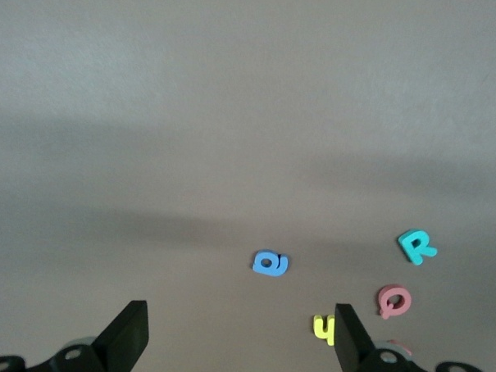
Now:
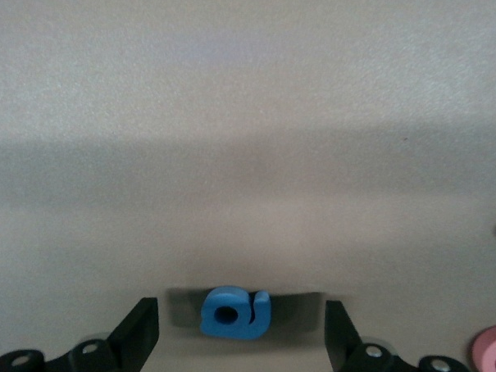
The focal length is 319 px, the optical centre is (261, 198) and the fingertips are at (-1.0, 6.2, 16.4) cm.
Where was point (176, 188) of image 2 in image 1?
[254, 203]
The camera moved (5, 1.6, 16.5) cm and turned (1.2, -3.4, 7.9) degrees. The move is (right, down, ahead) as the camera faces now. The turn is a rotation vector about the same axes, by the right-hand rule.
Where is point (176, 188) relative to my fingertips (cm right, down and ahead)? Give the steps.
Match in image 1: (254, 203)
Lens distortion: small
Without the rotation = (254, 203) rotated by (-1.2, 3.4, -7.9) degrees = (274, 209)
Shift in x = 274 - 176 = 98 px
Pixels from centre = 274 - 261 = 13 px
Depth = (focal length * move right - pixels from centre * move ahead) / shift = (319 * 5 - 13 * 16.5) / 98 = (1595 - 214.5) / 98 = 1380.5 / 98 = 14.1 cm
Right of the camera = (x - centre x) * depth / focal length = (176 - 261) * 14.1 / 319 = -3.8 cm
Down from the camera = (y - centre y) * depth / focal length = (188 - 198) * 14.1 / 319 = -0.4 cm
From the fingertips = (right, down, depth) - fingertips = (-3.8, -0.4, 14.1) - (-1.0, 6.2, 16.4) = (-2.8, -6.6, -2.3) cm
Would the fingertips close on that exact spot? no
